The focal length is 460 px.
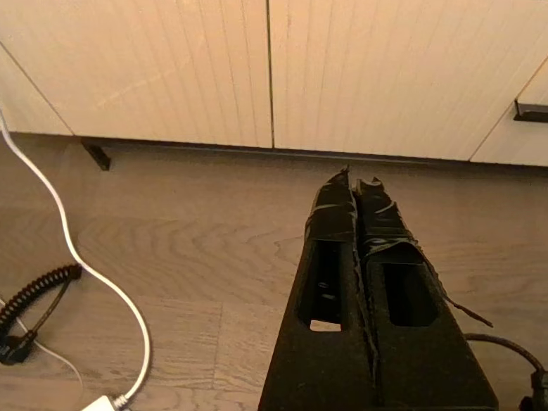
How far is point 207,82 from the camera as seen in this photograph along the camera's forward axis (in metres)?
0.56

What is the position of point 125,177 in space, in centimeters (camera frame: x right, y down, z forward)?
(-26.2, -4.9, 83.9)

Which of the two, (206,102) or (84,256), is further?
(84,256)

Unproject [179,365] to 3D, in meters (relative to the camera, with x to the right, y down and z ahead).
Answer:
(-0.143, 0.245, 0.709)

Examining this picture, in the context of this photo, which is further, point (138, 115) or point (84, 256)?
point (84, 256)

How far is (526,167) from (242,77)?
585 mm

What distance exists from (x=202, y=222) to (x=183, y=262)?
3.00 inches

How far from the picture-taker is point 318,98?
57.7cm

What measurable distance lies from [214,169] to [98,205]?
0.21 m

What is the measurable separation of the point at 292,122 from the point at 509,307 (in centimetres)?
46.8

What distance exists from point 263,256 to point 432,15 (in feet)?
1.53

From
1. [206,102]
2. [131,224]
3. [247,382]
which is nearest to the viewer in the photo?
[206,102]

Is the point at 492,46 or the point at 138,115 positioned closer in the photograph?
the point at 492,46

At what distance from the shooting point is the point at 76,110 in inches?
25.20

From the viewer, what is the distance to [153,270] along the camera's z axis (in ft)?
2.53

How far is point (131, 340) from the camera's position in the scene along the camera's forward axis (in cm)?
72.6

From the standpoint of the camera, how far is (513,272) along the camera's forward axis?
2.459 feet

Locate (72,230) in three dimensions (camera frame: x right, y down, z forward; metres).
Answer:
(-0.340, 0.043, 0.802)

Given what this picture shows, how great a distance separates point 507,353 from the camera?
69.7 centimetres

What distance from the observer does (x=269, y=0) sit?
0.44 m

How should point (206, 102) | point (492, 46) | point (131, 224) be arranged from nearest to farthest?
point (492, 46)
point (206, 102)
point (131, 224)

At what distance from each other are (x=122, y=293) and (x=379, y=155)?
0.47 metres

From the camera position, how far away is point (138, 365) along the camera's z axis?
0.71 meters
